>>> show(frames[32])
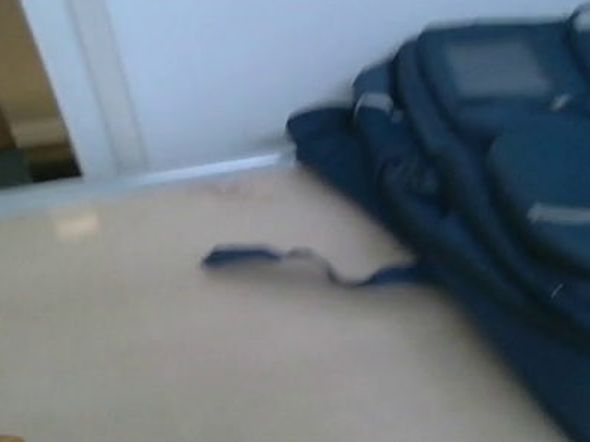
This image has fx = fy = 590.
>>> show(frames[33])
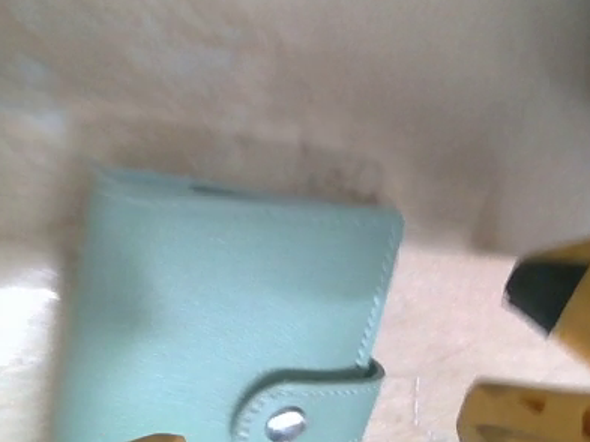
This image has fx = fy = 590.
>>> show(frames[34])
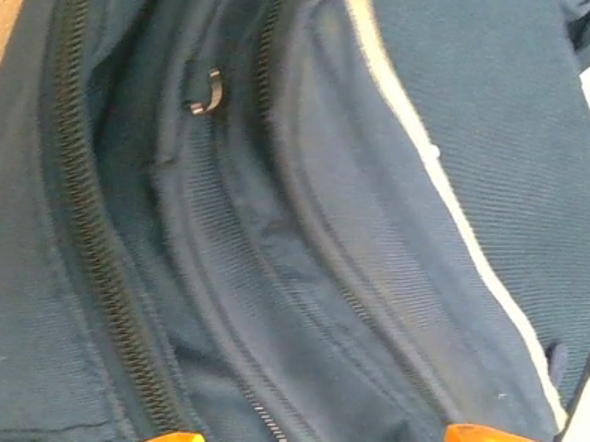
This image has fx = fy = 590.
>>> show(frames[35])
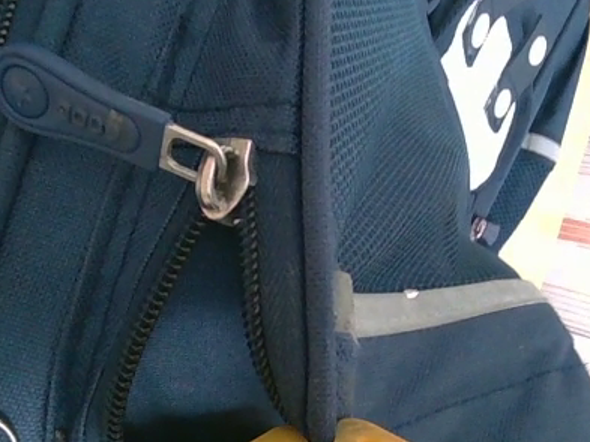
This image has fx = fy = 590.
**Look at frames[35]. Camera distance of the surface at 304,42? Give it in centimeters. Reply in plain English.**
About 9.1 centimetres from the camera.

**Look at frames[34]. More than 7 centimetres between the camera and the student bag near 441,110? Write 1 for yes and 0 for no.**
1

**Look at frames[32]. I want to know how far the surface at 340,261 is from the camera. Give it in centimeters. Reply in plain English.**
Roughly 41.0 centimetres.

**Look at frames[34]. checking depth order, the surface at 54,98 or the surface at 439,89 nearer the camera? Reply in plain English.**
Closer: the surface at 54,98

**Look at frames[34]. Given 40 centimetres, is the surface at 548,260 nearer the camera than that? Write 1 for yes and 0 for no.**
1

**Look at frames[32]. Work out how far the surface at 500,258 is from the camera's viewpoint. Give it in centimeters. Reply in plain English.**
It's about 32.3 centimetres away.

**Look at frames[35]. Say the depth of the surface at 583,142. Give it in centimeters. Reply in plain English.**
It's roughly 63.8 centimetres from the lens.

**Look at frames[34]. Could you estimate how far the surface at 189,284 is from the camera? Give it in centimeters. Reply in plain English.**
Around 13.5 centimetres.

